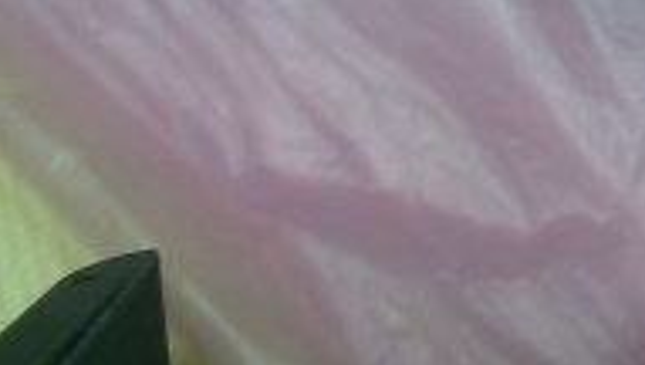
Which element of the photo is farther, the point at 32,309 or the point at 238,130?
the point at 238,130

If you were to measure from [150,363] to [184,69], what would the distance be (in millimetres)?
64

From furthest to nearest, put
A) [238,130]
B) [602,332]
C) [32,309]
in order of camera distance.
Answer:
[238,130] > [602,332] > [32,309]

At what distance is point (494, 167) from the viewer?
0.121 metres

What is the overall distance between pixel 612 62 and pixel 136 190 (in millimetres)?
87

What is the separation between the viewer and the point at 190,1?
14.1 cm

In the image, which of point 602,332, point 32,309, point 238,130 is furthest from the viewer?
point 238,130

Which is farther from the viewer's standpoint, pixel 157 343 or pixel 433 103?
pixel 433 103

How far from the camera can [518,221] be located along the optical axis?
0.379 feet

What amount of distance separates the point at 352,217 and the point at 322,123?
0.019 metres

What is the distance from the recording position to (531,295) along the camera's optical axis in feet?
0.356

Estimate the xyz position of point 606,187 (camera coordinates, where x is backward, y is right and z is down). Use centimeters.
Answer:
(-11.9, 4.7, 0.1)

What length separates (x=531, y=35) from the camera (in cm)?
13.7

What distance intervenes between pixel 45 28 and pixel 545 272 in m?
0.097

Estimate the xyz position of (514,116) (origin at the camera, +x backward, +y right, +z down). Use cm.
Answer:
(-12.7, 3.4, -1.1)

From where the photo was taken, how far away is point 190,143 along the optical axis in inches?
4.88

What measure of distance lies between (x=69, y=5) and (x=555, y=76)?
0.293 feet

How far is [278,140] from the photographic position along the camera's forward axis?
124 mm

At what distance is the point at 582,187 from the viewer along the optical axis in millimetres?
119

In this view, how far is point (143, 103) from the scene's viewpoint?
5.06 inches

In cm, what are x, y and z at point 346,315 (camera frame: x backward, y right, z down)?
(-10.7, 0.4, 2.0)

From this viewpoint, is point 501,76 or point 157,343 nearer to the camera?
point 157,343
